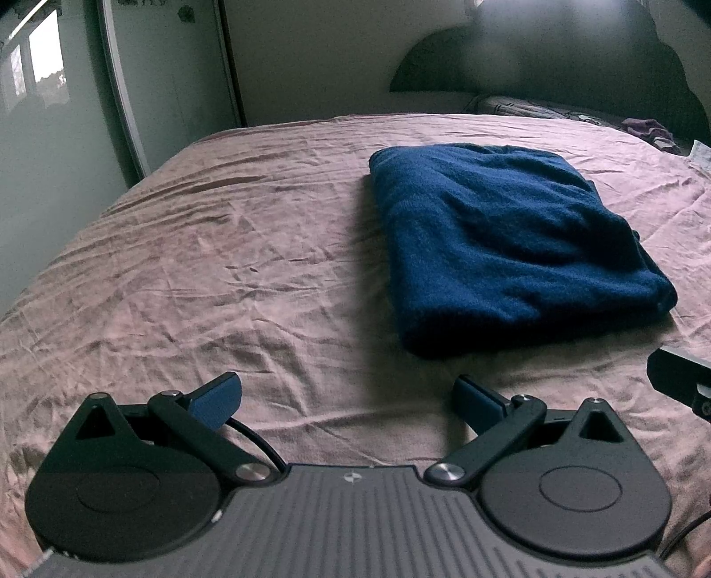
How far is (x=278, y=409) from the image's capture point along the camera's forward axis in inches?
5.78

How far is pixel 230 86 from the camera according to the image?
4.056 ft

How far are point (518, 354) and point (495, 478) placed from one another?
0.372ft

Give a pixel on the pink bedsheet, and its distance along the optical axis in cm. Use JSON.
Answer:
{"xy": [221, 248], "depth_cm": 26.7}

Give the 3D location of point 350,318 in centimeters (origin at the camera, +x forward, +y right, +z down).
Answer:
(18.6, -0.1, 1.1)

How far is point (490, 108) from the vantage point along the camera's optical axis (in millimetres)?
986

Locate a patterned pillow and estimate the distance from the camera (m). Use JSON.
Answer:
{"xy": [528, 106], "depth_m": 0.843}

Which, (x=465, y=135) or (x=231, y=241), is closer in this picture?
(x=231, y=241)

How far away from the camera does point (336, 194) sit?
32.3 centimetres

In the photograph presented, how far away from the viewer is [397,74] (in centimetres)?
118.7

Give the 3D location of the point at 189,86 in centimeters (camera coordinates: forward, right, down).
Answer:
(95.5, -62.3, -81.5)

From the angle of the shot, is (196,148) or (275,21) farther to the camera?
(275,21)

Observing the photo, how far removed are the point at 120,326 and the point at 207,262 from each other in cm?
9.0

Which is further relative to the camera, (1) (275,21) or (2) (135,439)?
(1) (275,21)

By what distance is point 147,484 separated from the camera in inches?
1.89

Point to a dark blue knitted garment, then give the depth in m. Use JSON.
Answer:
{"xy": [502, 245], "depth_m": 0.196}

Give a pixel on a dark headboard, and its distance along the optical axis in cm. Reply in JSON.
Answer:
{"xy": [555, 58], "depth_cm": 96.6}

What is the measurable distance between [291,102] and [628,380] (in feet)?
5.235

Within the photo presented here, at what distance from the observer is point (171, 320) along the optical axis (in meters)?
0.200

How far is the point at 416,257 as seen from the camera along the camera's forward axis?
0.172m

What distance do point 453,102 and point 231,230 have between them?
4.474ft
